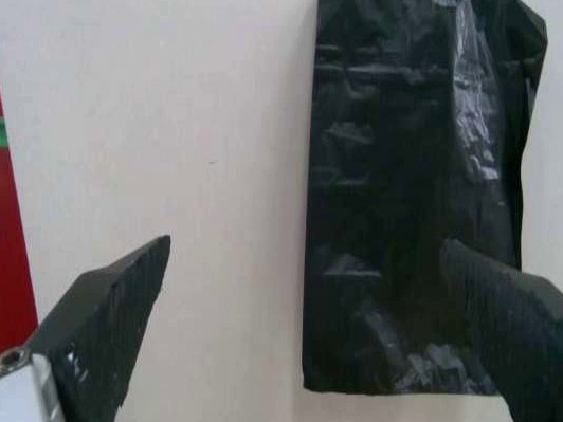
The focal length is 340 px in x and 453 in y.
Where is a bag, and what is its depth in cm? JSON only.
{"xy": [428, 76], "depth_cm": 44.3}
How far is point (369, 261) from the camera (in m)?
0.474
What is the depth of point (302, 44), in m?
0.477
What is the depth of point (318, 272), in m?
0.467
